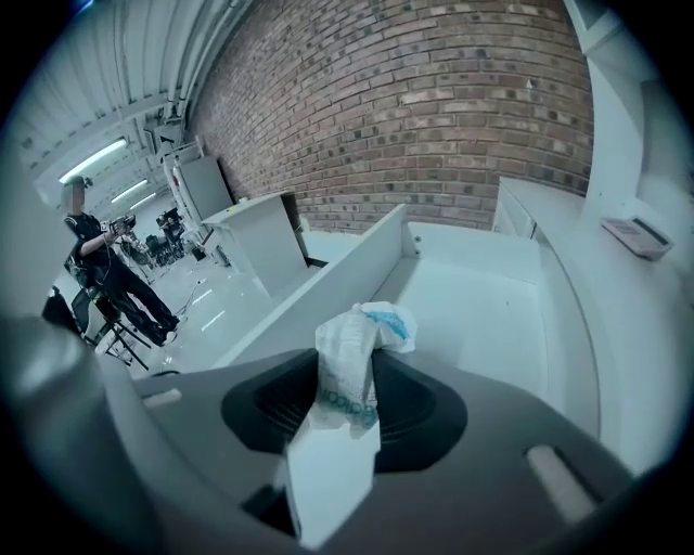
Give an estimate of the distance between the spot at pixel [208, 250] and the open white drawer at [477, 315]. Estimated: 85.9 in.
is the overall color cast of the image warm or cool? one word Cool
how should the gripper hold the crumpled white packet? gently, without squeezing too hard
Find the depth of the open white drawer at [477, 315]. I'd estimate 8.4 in.
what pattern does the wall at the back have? It has rows of brownish bricks with lighter mortar lines.
